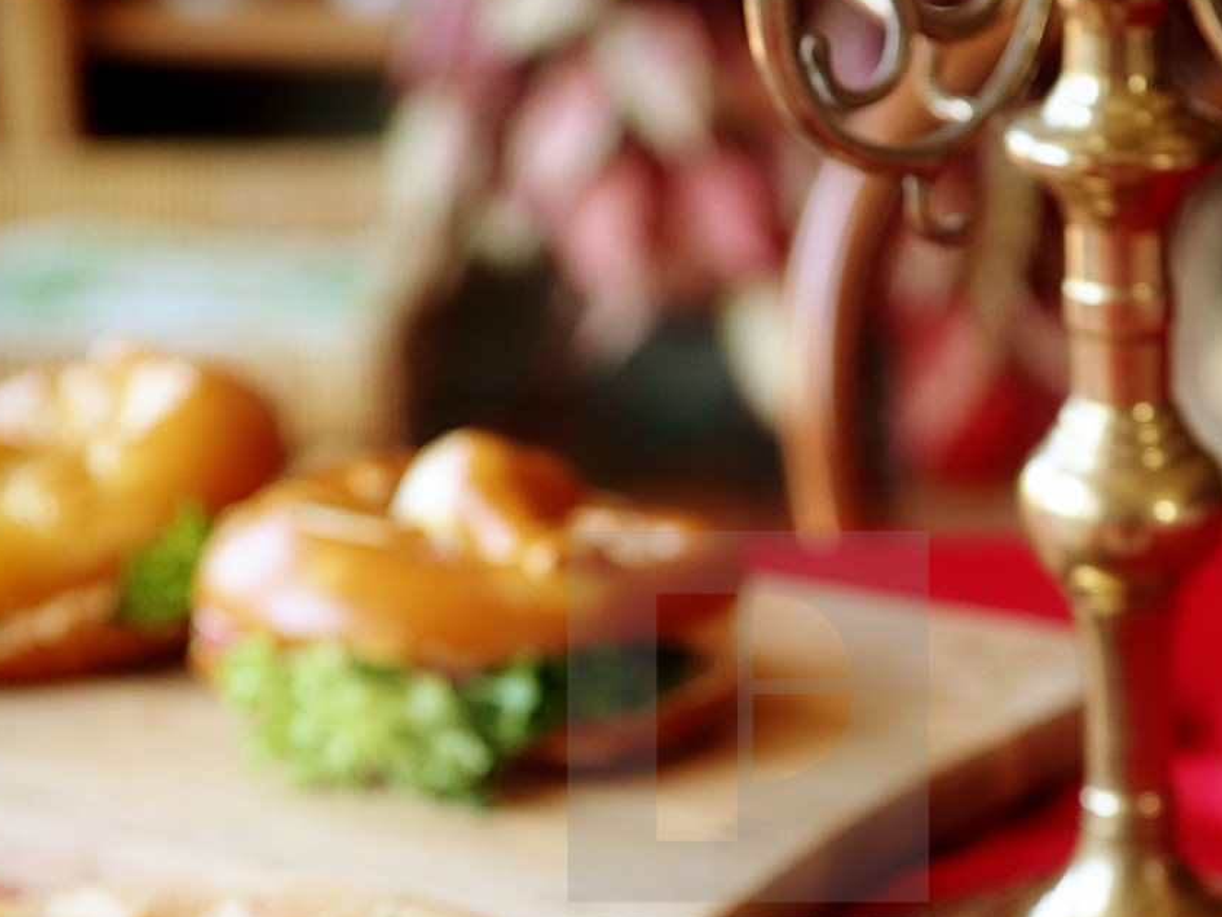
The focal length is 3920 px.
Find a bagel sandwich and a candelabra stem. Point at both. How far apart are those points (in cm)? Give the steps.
Bagel sandwich: at (463, 619), depth ≈ 84.0 cm
Candelabra stem: at (1120, 294), depth ≈ 67.6 cm
Offset across the image ≈ 13.6 cm
Depth offset = 84.0 − 67.6 = 16.4 cm
Distance = √(offset across the image² + depth offset²) = √(13.6² + 16.4²) = 21.3 cm
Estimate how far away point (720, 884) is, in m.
0.787
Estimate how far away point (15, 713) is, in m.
0.902
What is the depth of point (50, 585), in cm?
92.5
